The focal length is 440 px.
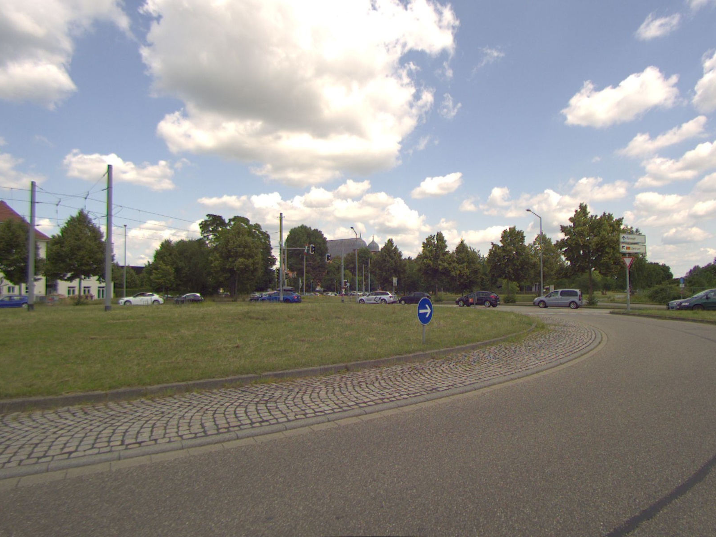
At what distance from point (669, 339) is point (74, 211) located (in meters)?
66.2

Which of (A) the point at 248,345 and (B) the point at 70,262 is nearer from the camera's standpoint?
(A) the point at 248,345

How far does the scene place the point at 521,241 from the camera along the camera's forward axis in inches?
2040

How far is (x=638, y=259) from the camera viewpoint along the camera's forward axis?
6668 centimetres

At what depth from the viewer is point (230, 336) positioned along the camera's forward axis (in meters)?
9.80

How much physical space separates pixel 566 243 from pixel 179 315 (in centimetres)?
4244

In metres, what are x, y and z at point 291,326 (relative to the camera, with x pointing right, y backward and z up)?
(-1.79, -12.10, -1.53)

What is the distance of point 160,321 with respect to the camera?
13.6 meters

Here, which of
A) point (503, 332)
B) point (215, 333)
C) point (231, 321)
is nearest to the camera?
point (215, 333)

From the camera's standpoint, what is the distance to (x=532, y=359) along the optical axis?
26.7 feet

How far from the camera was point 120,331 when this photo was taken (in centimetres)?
1085

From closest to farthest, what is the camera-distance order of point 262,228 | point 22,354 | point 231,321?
1. point 22,354
2. point 231,321
3. point 262,228

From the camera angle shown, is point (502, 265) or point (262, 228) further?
point (262, 228)

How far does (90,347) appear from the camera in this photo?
27.9ft

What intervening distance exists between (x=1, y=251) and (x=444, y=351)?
7244cm

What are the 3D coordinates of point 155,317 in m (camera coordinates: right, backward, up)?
(-6.58, -14.69, -1.53)

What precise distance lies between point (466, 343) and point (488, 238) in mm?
46235

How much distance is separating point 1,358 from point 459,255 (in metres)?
61.6

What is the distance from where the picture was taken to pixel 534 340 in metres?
10.6

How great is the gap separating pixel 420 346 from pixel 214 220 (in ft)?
222

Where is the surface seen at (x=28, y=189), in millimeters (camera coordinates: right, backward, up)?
(-22842, -31768, 5260)

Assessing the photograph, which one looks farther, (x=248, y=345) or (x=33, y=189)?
(x=33, y=189)

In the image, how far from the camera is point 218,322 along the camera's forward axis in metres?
13.2
